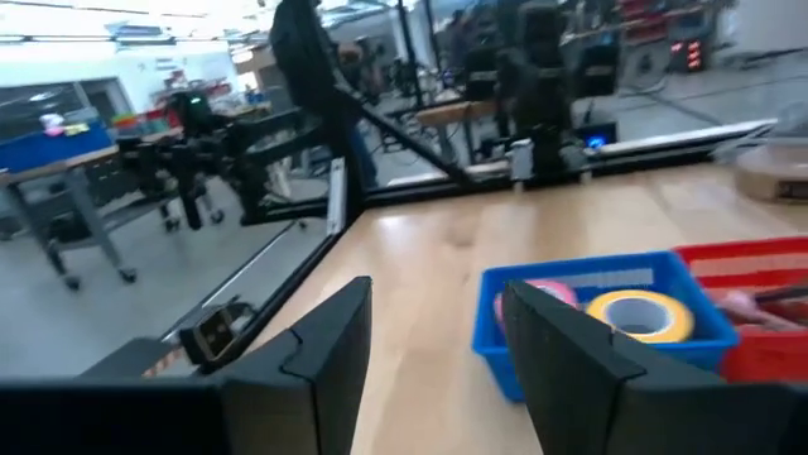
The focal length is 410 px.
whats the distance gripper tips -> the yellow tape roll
9.5 in
